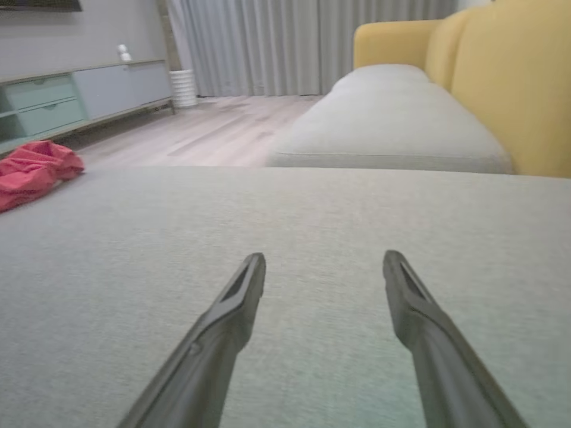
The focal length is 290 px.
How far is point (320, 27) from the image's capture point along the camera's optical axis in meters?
3.416

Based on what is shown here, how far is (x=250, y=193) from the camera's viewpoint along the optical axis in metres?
0.377

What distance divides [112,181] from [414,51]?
8.950 feet

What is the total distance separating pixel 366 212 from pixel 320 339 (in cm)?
15.9

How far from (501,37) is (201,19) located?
12.360 ft

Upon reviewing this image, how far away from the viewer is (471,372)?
0.056m

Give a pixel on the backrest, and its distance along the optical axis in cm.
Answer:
(562, 90), 46.5 cm

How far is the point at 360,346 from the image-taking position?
0.175 metres

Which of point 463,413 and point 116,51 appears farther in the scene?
point 116,51

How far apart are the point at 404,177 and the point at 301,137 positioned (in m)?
0.387

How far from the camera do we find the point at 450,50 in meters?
1.441

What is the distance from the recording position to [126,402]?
0.172 meters

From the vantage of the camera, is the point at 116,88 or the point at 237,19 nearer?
the point at 116,88

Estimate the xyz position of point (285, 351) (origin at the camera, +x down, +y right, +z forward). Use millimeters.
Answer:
(87, 0, 181)

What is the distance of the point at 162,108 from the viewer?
3.494 meters

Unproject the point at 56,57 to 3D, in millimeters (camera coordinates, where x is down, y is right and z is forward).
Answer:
(-1170, -1704, 2407)

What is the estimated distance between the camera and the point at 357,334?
0.183 m

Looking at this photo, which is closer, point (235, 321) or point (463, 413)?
point (463, 413)
